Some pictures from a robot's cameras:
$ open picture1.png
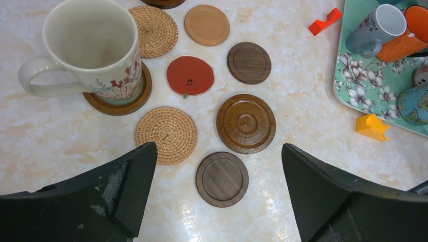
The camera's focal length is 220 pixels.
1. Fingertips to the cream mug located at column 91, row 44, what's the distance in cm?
25cm.
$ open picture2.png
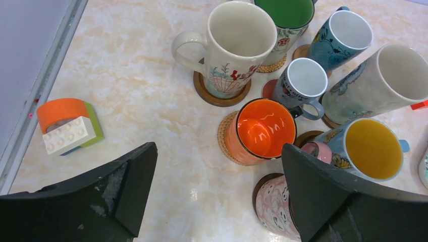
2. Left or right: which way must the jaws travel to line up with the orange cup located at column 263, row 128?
Right.
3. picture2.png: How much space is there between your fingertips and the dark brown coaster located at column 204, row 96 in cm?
25cm.
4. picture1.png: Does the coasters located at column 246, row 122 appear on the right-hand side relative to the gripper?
Yes.
